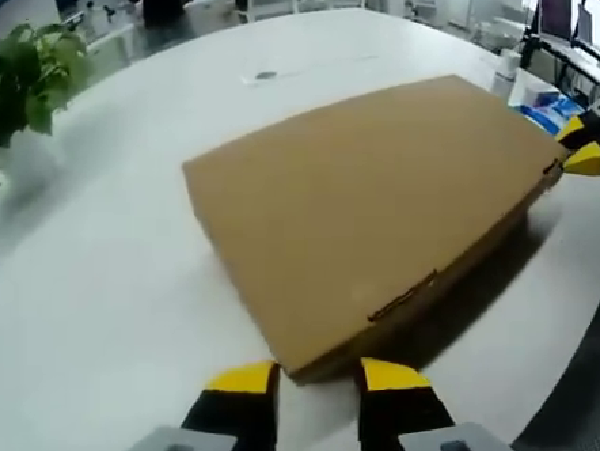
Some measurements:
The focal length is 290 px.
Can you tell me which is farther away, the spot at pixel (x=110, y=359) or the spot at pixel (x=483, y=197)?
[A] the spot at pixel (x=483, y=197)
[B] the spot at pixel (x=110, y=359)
[B]
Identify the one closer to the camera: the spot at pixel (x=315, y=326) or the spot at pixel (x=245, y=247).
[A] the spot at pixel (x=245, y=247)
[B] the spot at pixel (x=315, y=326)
[B]
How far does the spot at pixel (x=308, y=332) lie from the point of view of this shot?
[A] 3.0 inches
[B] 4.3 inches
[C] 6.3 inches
[B]
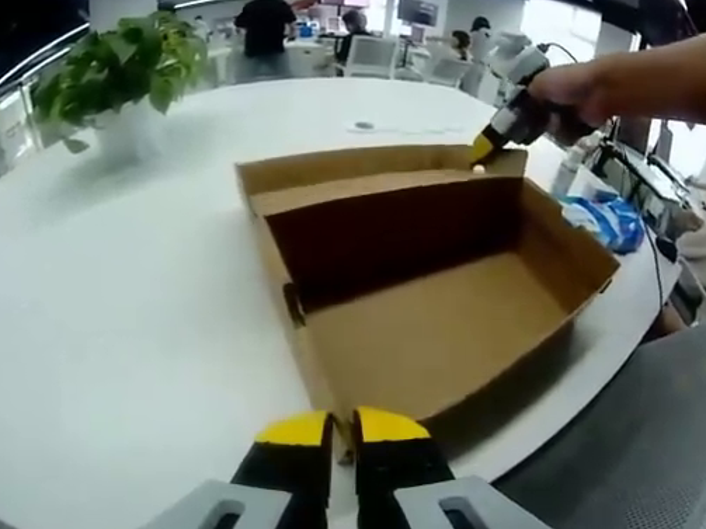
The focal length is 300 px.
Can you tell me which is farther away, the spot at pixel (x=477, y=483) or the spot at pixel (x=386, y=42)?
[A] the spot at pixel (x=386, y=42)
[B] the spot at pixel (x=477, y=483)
[A]
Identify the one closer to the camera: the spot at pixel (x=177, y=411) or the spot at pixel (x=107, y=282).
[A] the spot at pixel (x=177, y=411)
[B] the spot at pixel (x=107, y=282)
[A]
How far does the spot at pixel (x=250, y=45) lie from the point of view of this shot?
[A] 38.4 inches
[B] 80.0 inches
[B]
